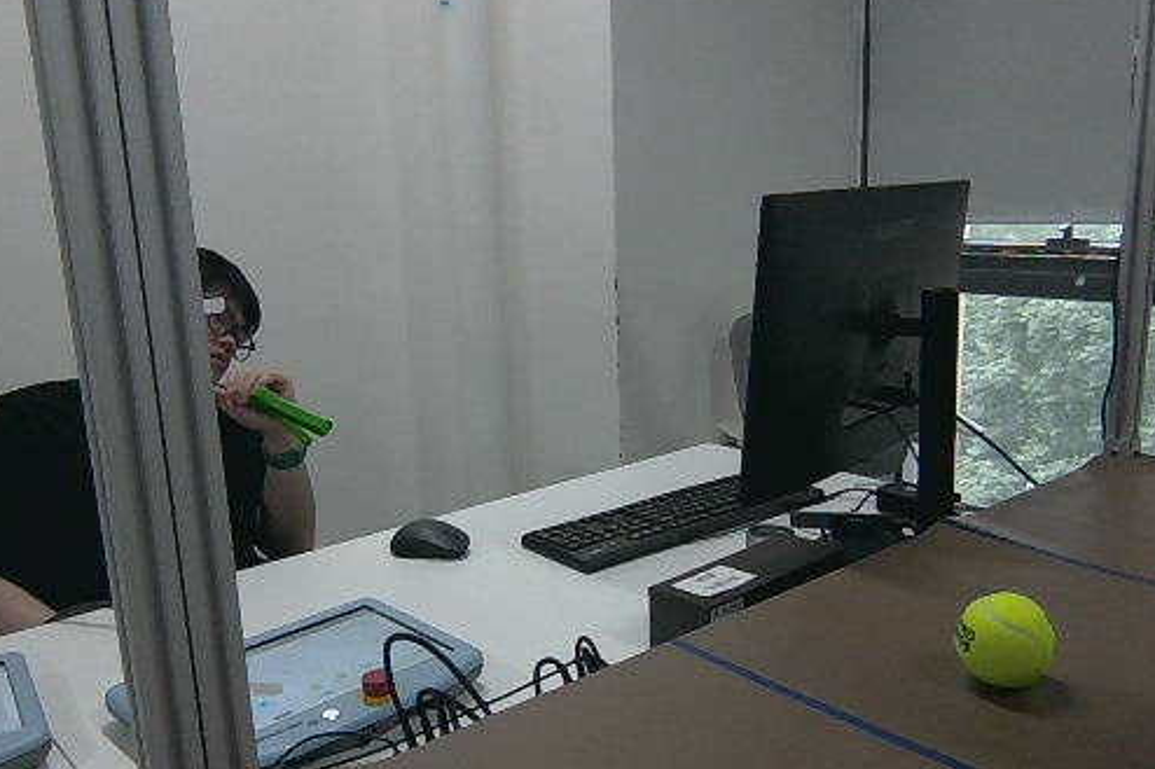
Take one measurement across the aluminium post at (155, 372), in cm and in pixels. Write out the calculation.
Real span ≈ 6.2 cm
Opposite edges: (83, 381), (206, 366)
Span in the image = √((206 − 83)² + (381 − 366)²) = 124 px
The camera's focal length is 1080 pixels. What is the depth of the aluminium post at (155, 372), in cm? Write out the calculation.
Depth = focal length × real span / span in the image = 1080 × 6.2 / 124 = 54.0 cm
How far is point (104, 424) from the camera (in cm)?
56.1
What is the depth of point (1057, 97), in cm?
261.1
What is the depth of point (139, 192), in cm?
54.6
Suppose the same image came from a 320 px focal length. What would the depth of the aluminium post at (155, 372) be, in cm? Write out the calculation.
Depth = focal length × real span / span in the image = 320 × 6.2 / 124 = 16.0 cm
